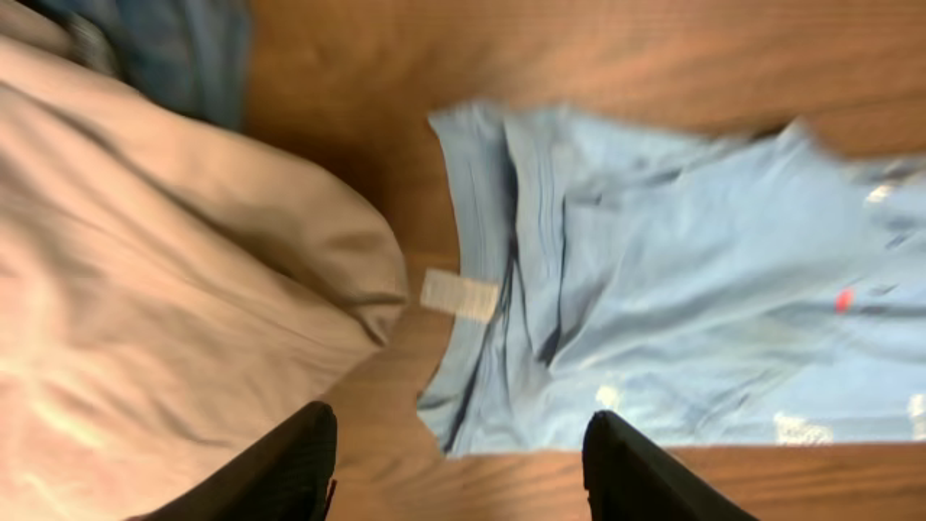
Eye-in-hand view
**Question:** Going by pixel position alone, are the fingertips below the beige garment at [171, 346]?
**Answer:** Yes.

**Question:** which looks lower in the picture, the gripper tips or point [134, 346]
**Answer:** In the picture, the gripper tips appear lower than point [134, 346].

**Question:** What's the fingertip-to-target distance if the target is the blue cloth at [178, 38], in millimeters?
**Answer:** The blue cloth at [178, 38] is 248 millimeters away.

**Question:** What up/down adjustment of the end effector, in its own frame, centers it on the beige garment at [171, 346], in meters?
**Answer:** The up/down move of the end effector in its own frame that lines it up with the beige garment at [171, 346] is 0.057 meters down.

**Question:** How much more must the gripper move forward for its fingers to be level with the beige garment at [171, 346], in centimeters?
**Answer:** Approx. 10.4 centimeters.

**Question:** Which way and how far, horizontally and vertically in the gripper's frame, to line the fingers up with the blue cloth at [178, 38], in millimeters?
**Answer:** The sideways and vertical offset from the gripper's axis to the blue cloth at [178, 38] is 144 millimeters left and 70 millimeters up.

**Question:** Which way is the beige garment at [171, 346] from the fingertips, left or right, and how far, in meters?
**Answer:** 0.134 meters left to line up with the beige garment at [171, 346].

